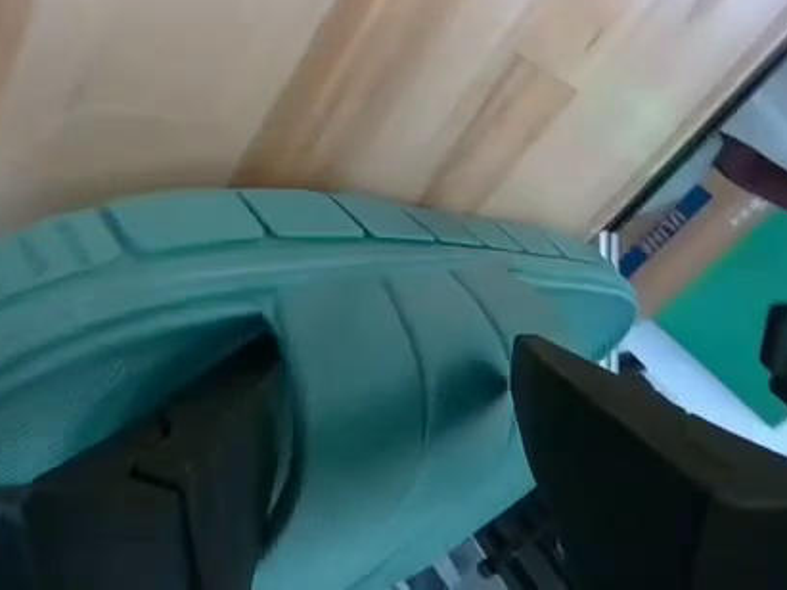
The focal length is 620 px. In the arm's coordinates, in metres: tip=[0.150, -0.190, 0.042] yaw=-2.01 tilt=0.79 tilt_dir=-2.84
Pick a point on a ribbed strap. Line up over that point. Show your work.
Ribbed strap: pixel (376, 380)
Where the gripper would land: (401, 359)
Gap right in the image ≈ -0.008 m
Gap up in the image ≈ 0.005 m (measured in the arm's xy plane; from this camera angle, the point appears below the landing spot)
Image right, in the arm's axes = (cos(yaw), sin(yaw)) = (cos(-2.01), sin(-2.01)) = (-0.425, -0.905)
Image up, in the arm's axes = (-sin(yaw), cos(yaw)) = (0.905, -0.425)
Move = gap right × image right + gap up × image up = -0.008 × (-0.425, -0.905) + 0.005 × (0.905, -0.425) = (0.008, 0.005) m
New position = tip + move = (0.150, -0.190) + (0.008, 0.005) = (0.158, -0.185) m
Distance to move = √(0.008² + 0.005²) = 0.009 m
Already lined up (within 0.02 m)? 0.009 < 0.02, so yes
